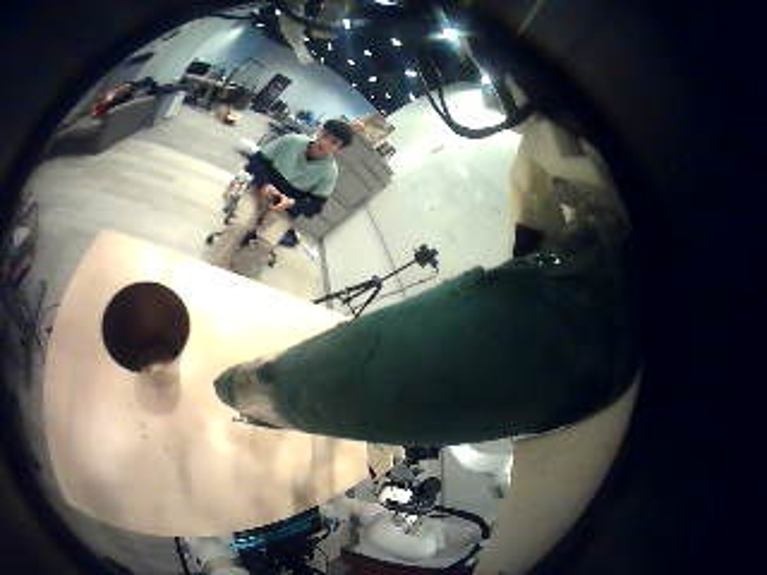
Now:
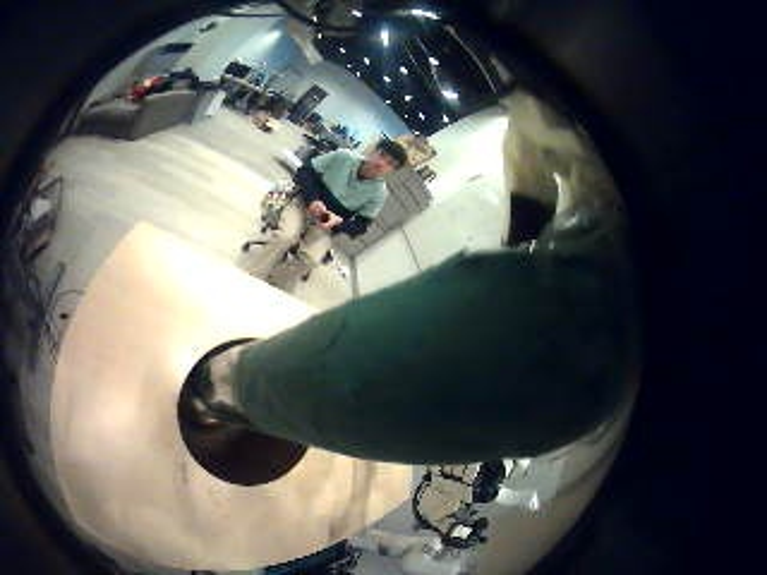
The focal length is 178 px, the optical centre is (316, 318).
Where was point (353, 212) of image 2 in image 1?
[307, 192]
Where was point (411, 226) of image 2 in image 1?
[374, 202]
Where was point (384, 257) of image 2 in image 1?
[348, 235]
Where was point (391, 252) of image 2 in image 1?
[355, 230]
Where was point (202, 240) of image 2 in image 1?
[167, 239]
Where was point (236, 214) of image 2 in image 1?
[199, 209]
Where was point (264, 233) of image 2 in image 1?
[227, 224]
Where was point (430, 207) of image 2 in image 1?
[392, 182]
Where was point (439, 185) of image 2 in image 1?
[400, 160]
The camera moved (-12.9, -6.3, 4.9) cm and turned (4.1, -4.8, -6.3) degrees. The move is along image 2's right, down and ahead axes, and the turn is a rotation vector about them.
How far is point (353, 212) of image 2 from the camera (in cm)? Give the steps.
In image 1: (307, 192)
Lens distortion: too large to triangulate
Estimated depth ~ 106.2 cm
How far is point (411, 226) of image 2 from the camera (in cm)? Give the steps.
In image 1: (374, 202)
Lens distortion: too large to triangulate
Estimated depth ~ 178.8 cm
